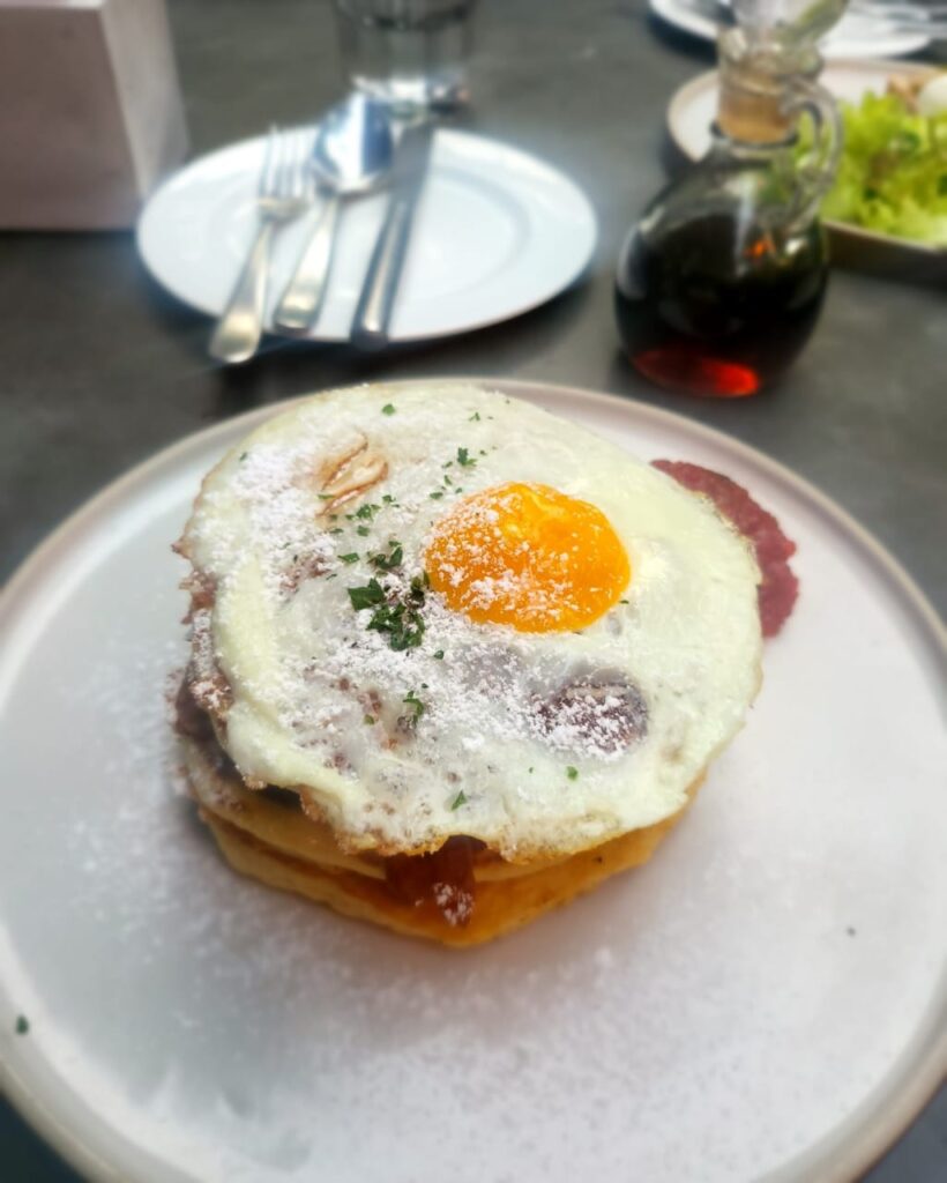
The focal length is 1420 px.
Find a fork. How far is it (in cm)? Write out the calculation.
Location: (270, 215)
Opposite edges: (229, 359), (299, 131)
Apparent size = √((299 - 229)² + (359 - 131)²) = 239 px
Physical size ≈ 9.3 cm
Depth = focal length · physical size / apparent size = 1420 · 9.3 / 239 = 55.3 cm
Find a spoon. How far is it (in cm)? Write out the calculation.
Location: (337, 181)
Opposite edges: (292, 333), (370, 98)
Apparent size = √((370 - 292)² + (333 - 98)²) = 248 px
Physical size ≈ 9.9 cm
Depth = focal length · physical size / apparent size = 1420 · 9.9 / 248 = 56.7 cm
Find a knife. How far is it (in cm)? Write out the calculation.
Location: (392, 238)
Opposite edges: (365, 347), (425, 121)
Apparent size = √((425 - 365)² + (347 - 121)²) = 234 px
Physical size ≈ 8.7 cm
Depth = focal length · physical size / apparent size = 1420 · 8.7 / 234 = 52.8 cm
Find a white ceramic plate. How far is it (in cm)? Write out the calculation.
Location: (450, 255)
Opposite edges: (139, 238), (593, 238)
Apparent size = 593 - 139 = 454 px
Physical size ≈ 17.4 cm
Depth = focal length · physical size / apparent size = 1420 · 17.4 / 454 = 54.4 cm
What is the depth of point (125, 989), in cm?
35.4
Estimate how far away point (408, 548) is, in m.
0.37
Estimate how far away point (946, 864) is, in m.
0.37
